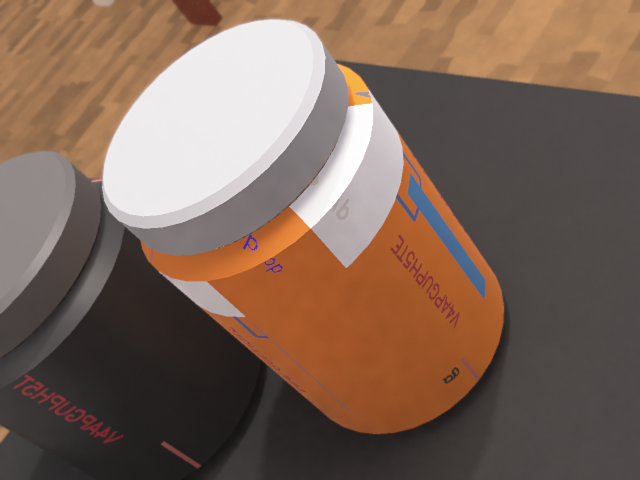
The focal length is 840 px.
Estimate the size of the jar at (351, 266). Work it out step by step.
True size ≈ 12.5 cm
Edge pixels: (160, 74), (471, 386)
Apparent size = √((471 - 160)² + (386 - 74)²) = 441 px
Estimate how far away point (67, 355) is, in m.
0.236
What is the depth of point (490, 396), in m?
0.247
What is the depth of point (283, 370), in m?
0.233
